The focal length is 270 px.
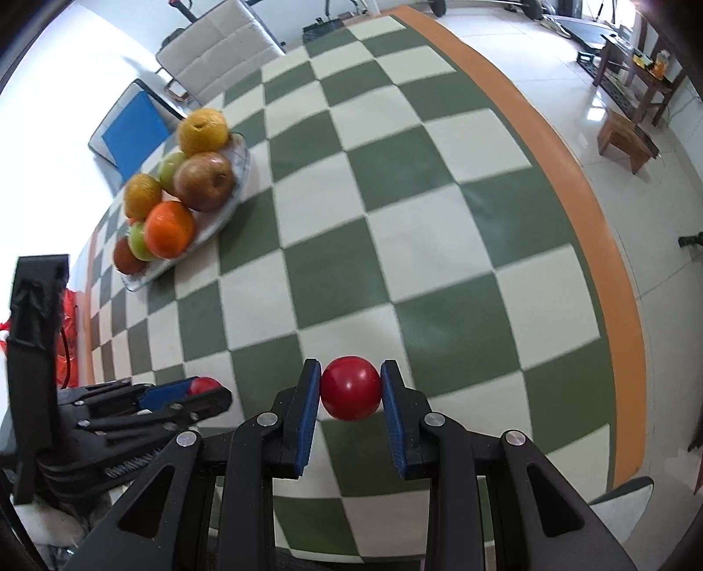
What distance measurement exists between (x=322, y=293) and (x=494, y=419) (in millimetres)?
163

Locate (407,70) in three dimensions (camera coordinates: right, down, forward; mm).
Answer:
(66, -260, 222)

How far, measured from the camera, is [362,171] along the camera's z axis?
8.57 inches

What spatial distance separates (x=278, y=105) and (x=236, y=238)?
18.8cm

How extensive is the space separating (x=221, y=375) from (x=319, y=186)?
0.202 m

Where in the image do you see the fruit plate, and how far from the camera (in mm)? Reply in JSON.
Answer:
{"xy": [229, 207], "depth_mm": 230}

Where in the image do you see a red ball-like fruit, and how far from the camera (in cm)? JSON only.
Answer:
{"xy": [350, 389], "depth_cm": 10.6}

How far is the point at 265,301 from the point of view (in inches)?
9.06

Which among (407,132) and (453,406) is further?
(407,132)

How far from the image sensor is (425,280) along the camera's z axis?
18.8 centimetres

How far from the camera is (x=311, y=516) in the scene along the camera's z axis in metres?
0.187

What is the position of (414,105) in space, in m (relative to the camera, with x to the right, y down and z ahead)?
(0.064, -0.190, 0.212)

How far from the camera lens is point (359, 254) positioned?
0.208m

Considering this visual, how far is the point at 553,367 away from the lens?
0.148 meters

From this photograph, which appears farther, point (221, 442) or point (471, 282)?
point (471, 282)

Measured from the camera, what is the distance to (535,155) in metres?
0.167

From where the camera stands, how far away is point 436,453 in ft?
0.205

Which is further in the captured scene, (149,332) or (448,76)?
(149,332)

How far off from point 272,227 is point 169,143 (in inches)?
14.47
